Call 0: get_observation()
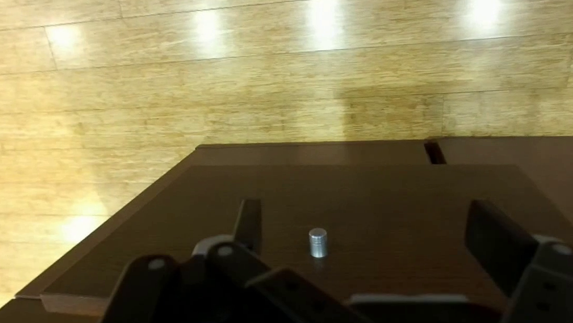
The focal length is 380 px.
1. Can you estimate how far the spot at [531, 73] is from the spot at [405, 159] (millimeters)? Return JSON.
{"answer_mm": 407}
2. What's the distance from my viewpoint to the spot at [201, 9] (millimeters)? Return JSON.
{"answer_mm": 1121}
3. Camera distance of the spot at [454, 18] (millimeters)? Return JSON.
{"answer_mm": 993}
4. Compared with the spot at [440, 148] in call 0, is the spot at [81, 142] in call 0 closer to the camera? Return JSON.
{"answer": false}
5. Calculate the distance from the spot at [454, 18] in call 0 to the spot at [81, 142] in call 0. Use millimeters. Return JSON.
{"answer_mm": 1269}
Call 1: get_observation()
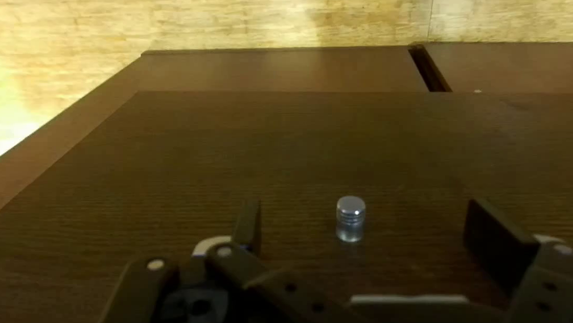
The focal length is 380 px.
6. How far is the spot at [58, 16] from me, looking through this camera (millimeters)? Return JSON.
{"answer_mm": 1066}
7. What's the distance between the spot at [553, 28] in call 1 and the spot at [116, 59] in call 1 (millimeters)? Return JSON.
{"answer_mm": 1154}
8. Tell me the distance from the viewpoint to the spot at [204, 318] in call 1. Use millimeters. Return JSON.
{"answer_mm": 116}
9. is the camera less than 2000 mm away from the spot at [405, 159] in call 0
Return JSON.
{"answer": true}
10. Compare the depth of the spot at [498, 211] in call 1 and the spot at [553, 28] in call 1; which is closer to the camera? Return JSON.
{"answer": "spot at [498, 211] in call 1"}
